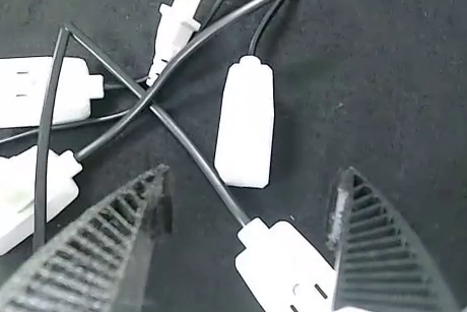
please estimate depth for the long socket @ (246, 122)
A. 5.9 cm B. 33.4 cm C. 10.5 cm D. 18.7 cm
D.
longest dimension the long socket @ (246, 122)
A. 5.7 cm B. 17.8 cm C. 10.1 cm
A.
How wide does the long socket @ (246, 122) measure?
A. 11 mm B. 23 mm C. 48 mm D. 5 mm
B.
